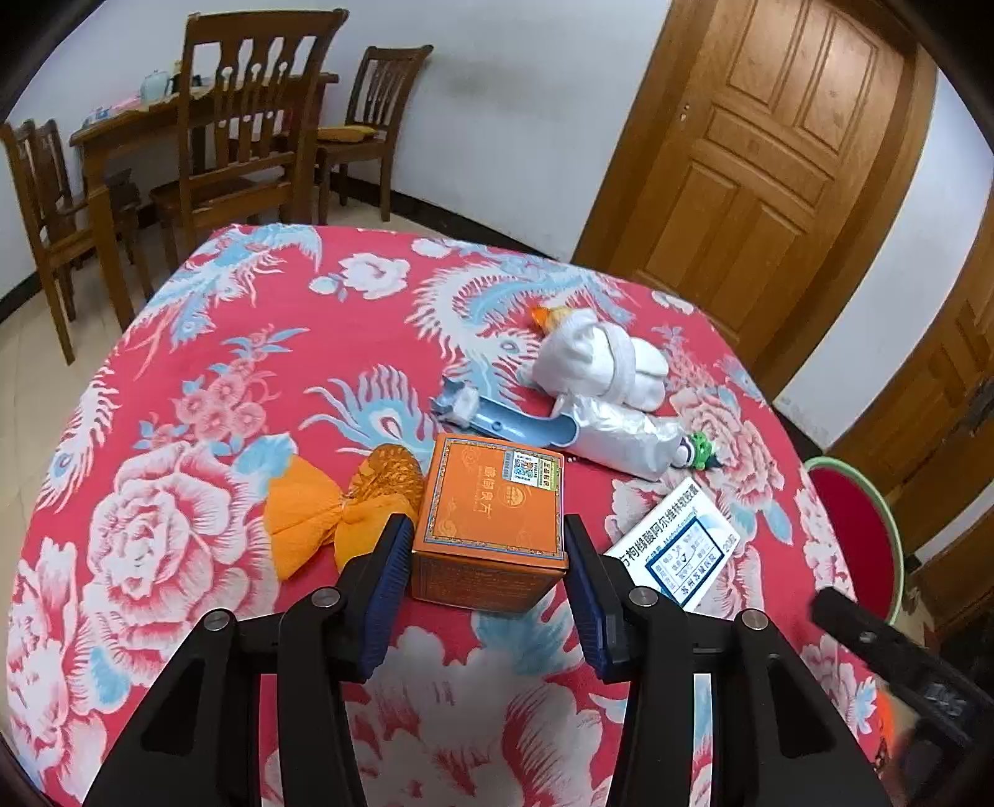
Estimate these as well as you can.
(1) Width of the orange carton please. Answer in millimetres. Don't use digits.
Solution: forty-two millimetres
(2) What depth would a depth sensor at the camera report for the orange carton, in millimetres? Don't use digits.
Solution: one hundred three millimetres
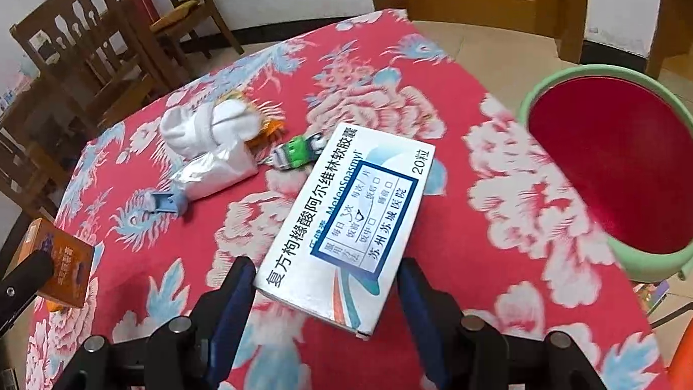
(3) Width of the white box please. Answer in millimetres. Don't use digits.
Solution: forty-eight millimetres
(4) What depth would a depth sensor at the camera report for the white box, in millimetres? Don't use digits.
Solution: one hundred fourteen millimetres
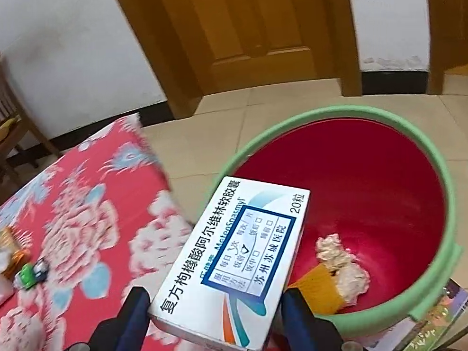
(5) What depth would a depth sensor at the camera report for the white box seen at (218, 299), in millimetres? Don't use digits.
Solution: one hundred twelve millimetres
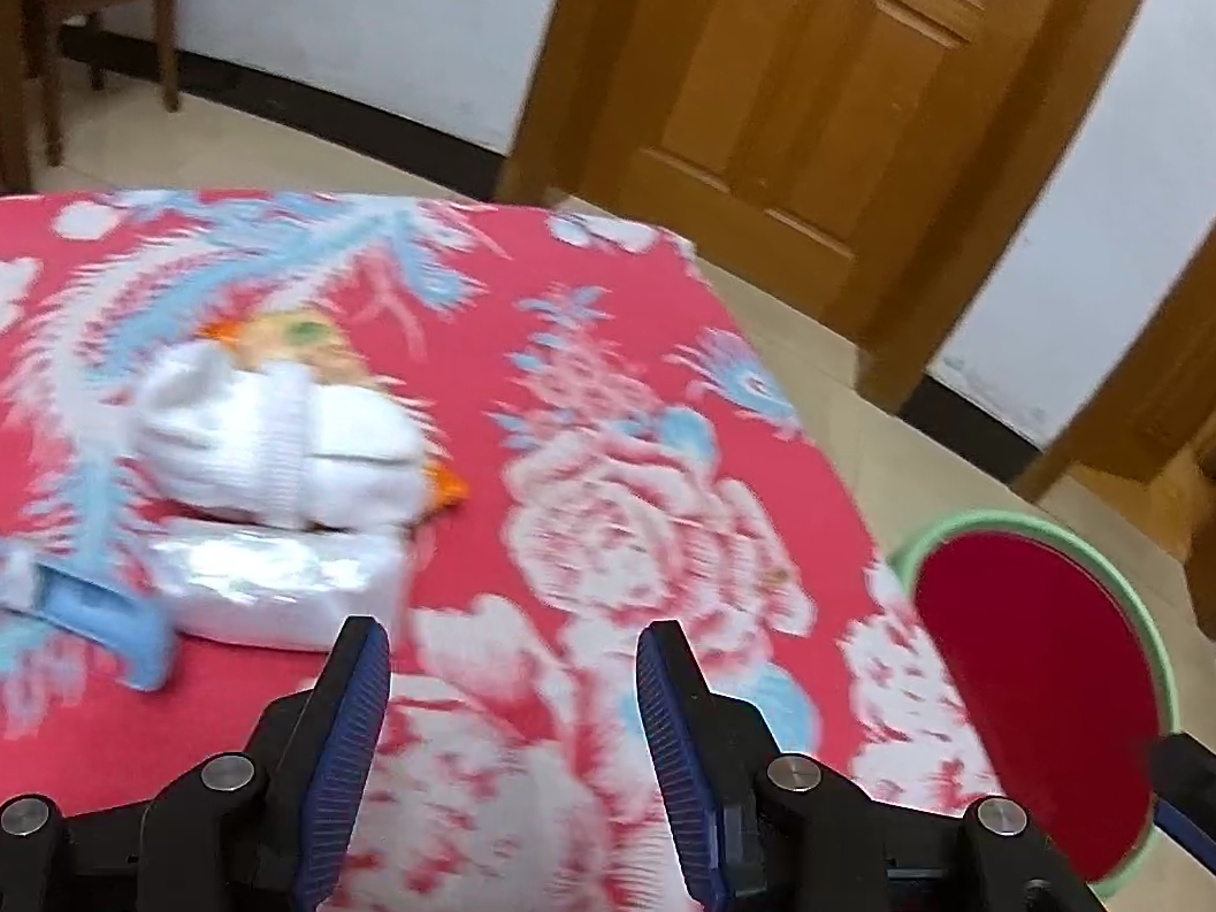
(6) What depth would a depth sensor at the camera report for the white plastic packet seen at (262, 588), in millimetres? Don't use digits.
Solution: one hundred seventy-one millimetres
